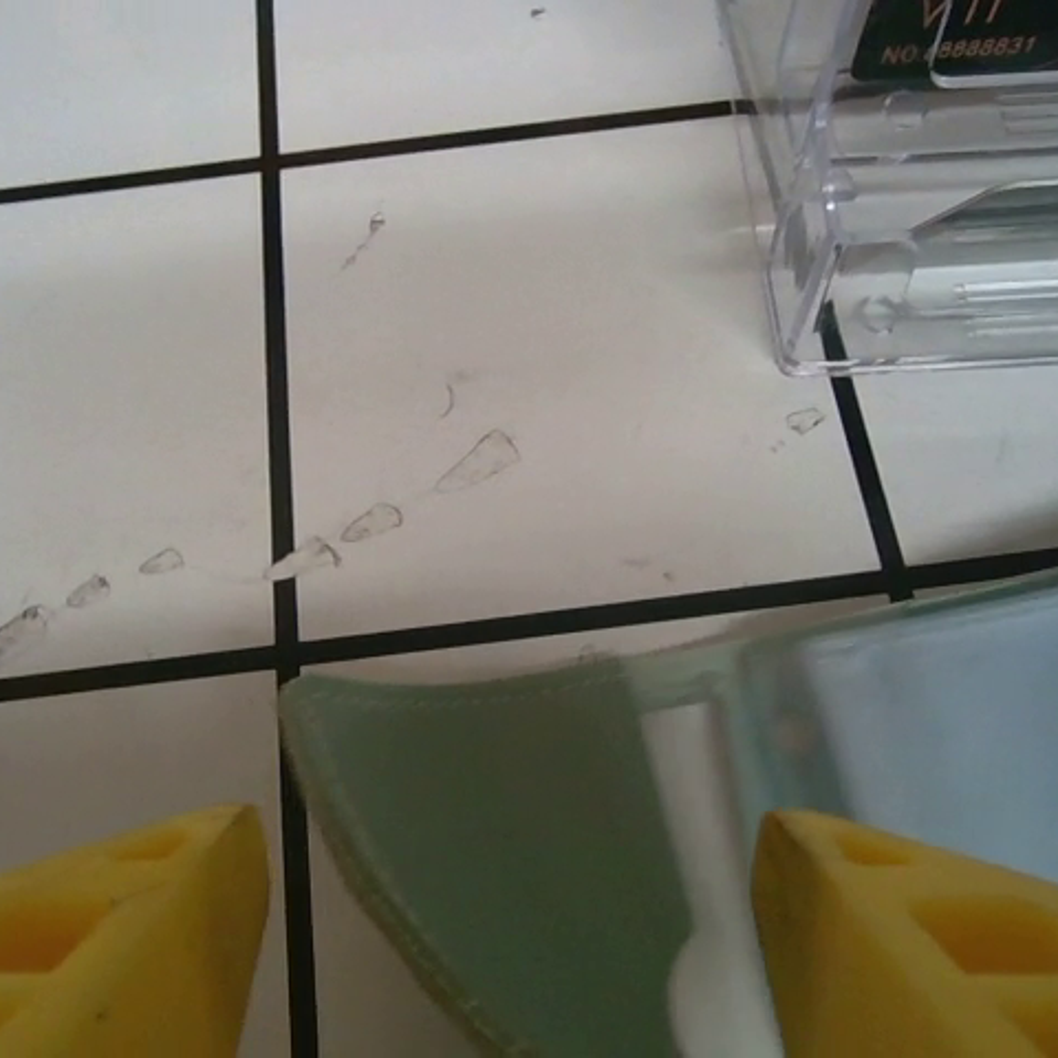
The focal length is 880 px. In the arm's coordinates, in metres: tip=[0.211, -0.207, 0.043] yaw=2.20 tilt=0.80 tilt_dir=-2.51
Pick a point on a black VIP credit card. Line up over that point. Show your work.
Black VIP credit card: pixel (997, 38)
Spot straight below the gripper: (508, 849)
Gap right in the image: about 0.077 m
Gap up in the image: about 0.122 m
Image right, in the arm's axes = (cos(yaw), sin(yaw)) = (cos(2.20), sin(2.20)) = (-0.589, 0.808)
Image up, in the arm's axes = (-sin(yaw), cos(yaw)) = (-0.808, -0.589)
Move = gap right * image right + gap up * image up = 0.077 * (-0.589, 0.808) + 0.122 * (-0.808, -0.589) = (-0.144, -0.010) m
Target = tip + move = (0.211, -0.207) + (-0.144, -0.010) = (0.067, -0.217) m
Length of the move = sqrt((-0.144)^2 + (-0.010)^2) = 0.144 m
Already lined up (within 0.02 m)? 0.144 >= 0.02, so no
